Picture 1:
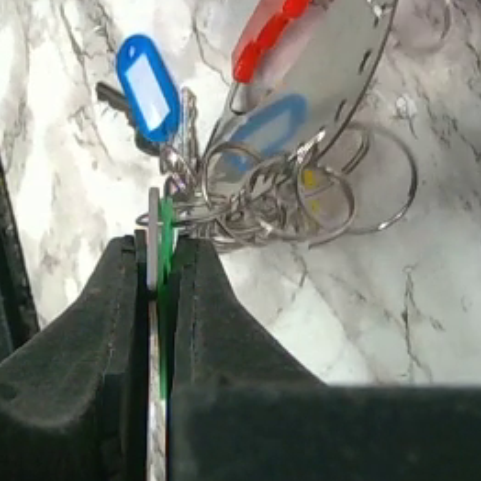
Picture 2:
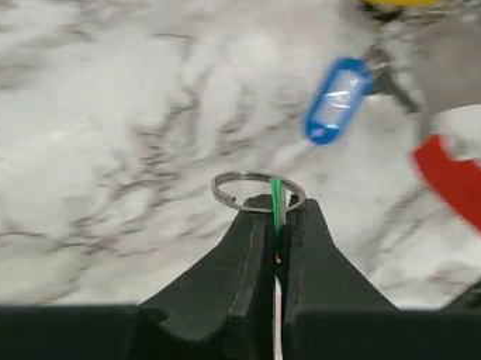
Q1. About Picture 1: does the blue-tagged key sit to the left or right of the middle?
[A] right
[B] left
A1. B

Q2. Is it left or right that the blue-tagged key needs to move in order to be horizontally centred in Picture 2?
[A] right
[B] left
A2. B

